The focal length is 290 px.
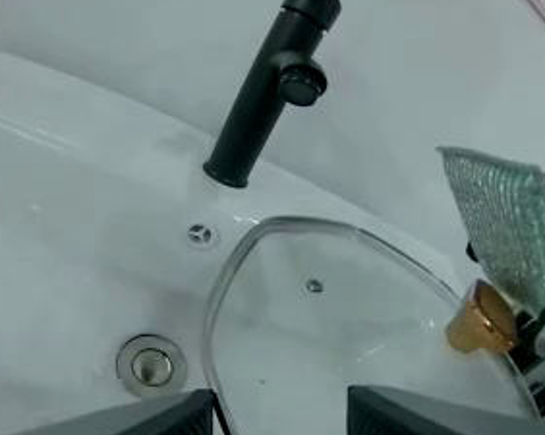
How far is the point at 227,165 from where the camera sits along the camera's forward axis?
264mm

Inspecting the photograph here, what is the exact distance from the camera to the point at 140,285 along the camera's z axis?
0.838 ft

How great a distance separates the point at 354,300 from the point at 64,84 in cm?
39.6

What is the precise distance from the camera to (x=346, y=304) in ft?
0.967

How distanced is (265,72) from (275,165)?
138mm

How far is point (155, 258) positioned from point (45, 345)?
0.405ft

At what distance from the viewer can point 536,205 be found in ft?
0.343

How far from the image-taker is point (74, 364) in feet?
0.659

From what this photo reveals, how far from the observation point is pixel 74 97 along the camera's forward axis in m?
0.265

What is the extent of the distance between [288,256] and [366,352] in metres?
0.154

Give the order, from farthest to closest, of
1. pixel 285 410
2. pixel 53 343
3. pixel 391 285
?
pixel 391 285 → pixel 285 410 → pixel 53 343

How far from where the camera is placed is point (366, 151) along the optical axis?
0.362 metres

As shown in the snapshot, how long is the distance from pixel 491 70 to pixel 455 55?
0.059m

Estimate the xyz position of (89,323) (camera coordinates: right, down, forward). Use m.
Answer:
(-0.164, 0.091, 0.226)

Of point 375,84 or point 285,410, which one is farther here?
point 375,84

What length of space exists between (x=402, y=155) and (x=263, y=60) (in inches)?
9.05

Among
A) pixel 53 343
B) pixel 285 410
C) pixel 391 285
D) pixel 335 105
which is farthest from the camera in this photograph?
pixel 335 105

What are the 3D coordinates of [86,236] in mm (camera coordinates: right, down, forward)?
(-170, 15, 241)

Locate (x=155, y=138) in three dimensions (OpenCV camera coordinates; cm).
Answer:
(-11.5, -7.9, 27.7)

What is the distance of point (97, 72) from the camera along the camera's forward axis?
1.031ft

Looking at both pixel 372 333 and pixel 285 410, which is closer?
pixel 285 410

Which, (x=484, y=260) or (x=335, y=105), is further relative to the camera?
(x=335, y=105)

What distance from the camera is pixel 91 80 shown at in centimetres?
31.7
